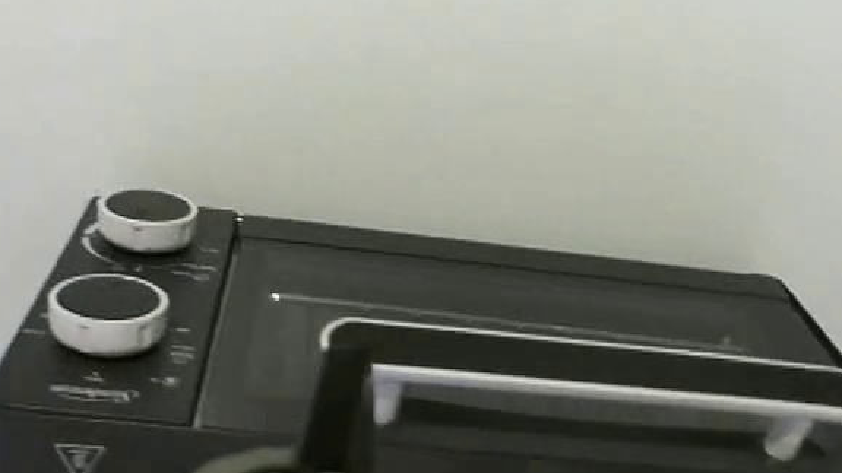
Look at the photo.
Once the picture is rotated 180 degrees, which would have the larger top-origin y pixel value, the oven handle @ <698, 383> or the top knob @ <145, 219>?
[A] the oven handle
[B] the top knob
Answer: B
To put a marker next to the oven handle @ <698, 383> on the side farthest from the top knob @ <145, 219>, should it go on the left or right of the oven handle @ <698, 383> in the photo?
[A] left
[B] right
Answer: B
Trimming the picture from its right side, which would disappear sooner: the bottom knob @ <107, 310> or the oven handle @ <698, 383>?
[A] the bottom knob
[B] the oven handle
Answer: B
